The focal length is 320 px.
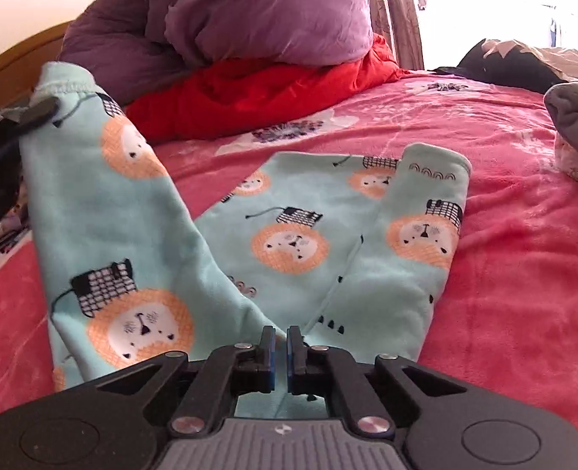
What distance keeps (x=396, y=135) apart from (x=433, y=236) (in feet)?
0.815

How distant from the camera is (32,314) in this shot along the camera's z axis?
272 mm

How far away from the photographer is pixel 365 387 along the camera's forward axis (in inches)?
2.83

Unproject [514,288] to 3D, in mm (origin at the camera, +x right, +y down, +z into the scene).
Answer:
(155, 33, 173)

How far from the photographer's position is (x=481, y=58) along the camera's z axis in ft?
2.303

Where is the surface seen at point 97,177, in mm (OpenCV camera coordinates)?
(-94, -30, 134)

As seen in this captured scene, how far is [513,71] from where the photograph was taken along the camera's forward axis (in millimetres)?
584

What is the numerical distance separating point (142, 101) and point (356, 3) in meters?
0.525

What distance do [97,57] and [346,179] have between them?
712 mm

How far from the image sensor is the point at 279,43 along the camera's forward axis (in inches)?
19.58

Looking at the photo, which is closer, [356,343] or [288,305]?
[356,343]

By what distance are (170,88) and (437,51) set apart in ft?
9.369

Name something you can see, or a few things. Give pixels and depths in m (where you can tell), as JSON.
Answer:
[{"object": "pink flowered blanket", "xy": [518, 269], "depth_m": 0.182}, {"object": "red quilt", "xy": [251, 87], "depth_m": 0.548}, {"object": "wooden headboard", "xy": [1, 63]}]

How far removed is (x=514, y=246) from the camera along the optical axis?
0.198m

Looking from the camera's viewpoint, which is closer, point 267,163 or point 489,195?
point 489,195

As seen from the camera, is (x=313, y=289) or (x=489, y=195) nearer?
(x=313, y=289)

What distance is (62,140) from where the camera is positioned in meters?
0.123

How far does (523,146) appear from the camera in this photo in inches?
13.11
